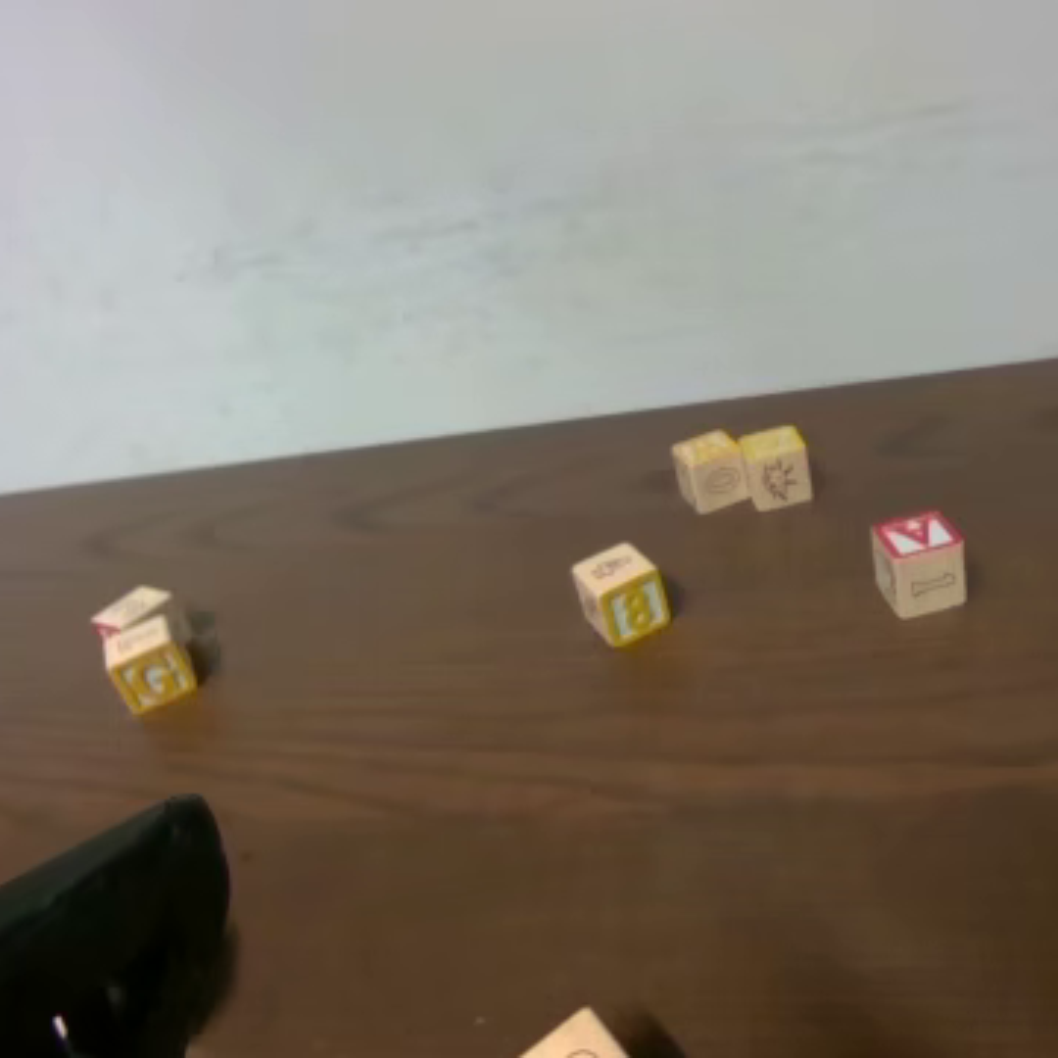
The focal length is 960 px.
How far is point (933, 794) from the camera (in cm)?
31.3
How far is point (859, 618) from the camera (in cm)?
40.2
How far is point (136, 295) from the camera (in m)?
0.642
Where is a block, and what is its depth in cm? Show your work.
Location: (615, 577)
Edges: (604, 554), (640, 635)
Apparent size = √((640 − 604)² + (635 − 554)²) = 89 px
Real size ≈ 3.9 cm
Depth = focal length × real size / apparent size = 960 × 3.9 / 89 = 42.1 cm
